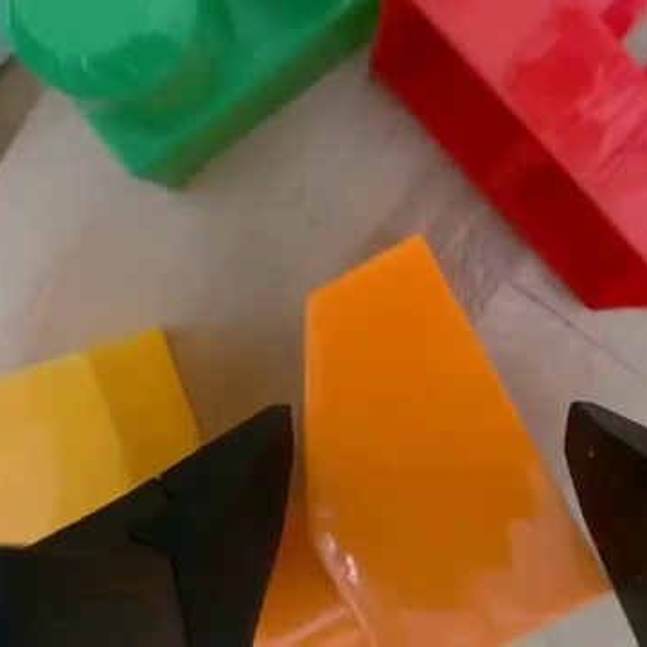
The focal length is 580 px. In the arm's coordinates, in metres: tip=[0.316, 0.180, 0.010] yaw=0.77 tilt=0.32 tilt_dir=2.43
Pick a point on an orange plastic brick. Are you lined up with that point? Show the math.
Orange plastic brick: at (412, 448)
Going straight down, the gripper lands at: (427, 427)
Offset right in the picture ≈ -0.004 m
Offset up in the picture ≈ 0.003 m
Picture right, in the arm's axes = (cos(yaw), sin(yaw)) = (cos(0.77), sin(0.77)) = (0.718, 0.696)
Picture up, in the arm's axes = (-sin(yaw), cos(yaw)) = (-0.696, 0.718)
Move = offset right × picture right + offset up × picture up = -0.004 × (0.718, 0.696) + 0.003 × (-0.696, 0.718) = (-0.005, -0.001) m
Goal = tip + move = (0.316, 0.180) + (-0.005, -0.001) = (0.311, 0.179) m
Distance to move = √((-0.005)² + (-0.001)²) = 0.005 m
Lined up (within 0.02 m)? 0.005 < 0.02, so yes
